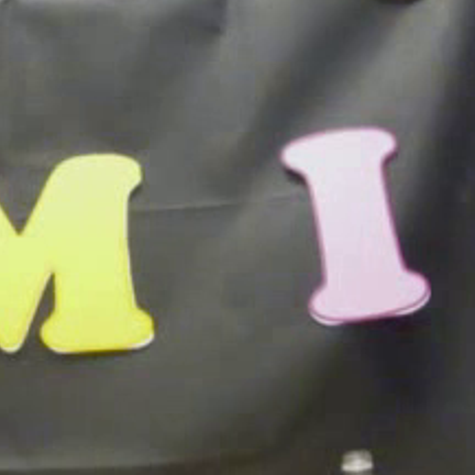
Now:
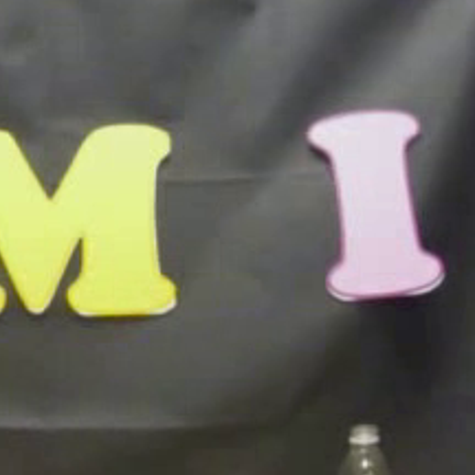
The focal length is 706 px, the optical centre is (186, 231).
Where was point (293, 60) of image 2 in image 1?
[263, 81]
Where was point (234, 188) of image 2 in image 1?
[208, 214]
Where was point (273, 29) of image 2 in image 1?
[241, 51]
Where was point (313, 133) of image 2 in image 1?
[287, 154]
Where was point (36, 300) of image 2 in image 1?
[9, 337]
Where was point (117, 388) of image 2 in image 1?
[97, 425]
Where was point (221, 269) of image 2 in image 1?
[198, 298]
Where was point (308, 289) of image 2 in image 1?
[290, 314]
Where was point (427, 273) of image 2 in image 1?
[413, 293]
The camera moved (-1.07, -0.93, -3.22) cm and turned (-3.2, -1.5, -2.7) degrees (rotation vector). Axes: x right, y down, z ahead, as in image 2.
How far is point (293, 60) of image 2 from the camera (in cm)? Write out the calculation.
Same point in image 1: (263, 81)
Lens distortion: too large to triangulate
Depth ≈ 104.2 cm
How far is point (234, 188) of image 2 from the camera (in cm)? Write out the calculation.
Same point in image 1: (208, 214)
Lens distortion: too large to triangulate
Depth ≈ 101.7 cm
